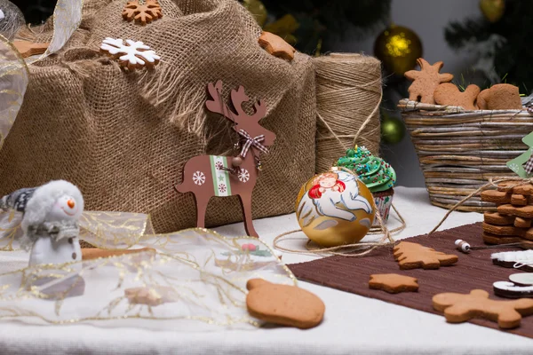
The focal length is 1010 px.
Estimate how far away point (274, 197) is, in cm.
122.9
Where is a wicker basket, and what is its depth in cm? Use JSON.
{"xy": [464, 147], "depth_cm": 123.7}
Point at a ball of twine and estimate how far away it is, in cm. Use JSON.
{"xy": [346, 106], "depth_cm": 130.6}
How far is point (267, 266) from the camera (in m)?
0.918
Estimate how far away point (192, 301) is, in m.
0.840
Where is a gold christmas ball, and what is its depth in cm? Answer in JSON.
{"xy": [335, 209], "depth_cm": 103.7}
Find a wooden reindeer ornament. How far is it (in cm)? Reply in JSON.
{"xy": [229, 168], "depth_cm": 110.4}
